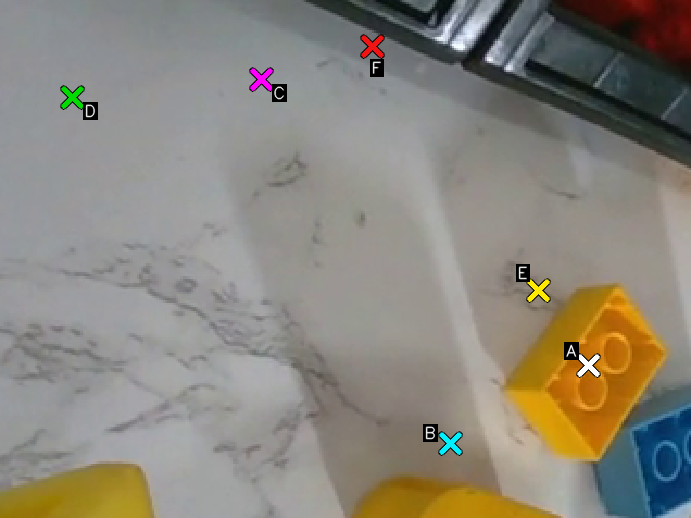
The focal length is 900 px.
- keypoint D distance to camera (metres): 0.234
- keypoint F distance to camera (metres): 0.279
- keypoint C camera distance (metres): 0.260
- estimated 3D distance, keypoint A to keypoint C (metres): 0.135
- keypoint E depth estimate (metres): 0.301
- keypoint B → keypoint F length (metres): 0.125
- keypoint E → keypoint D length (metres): 0.159
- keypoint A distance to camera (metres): 0.284
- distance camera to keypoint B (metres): 0.278
